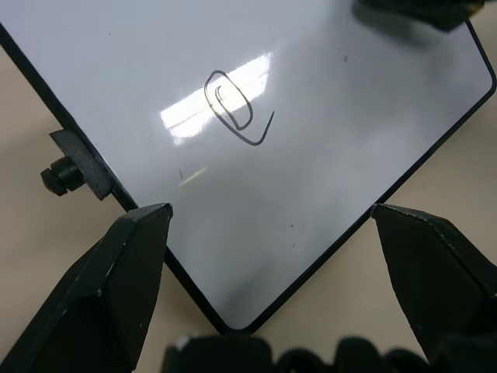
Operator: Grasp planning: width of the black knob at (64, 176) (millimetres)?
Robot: 13 mm
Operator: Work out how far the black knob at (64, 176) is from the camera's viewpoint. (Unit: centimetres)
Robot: 11.3 cm
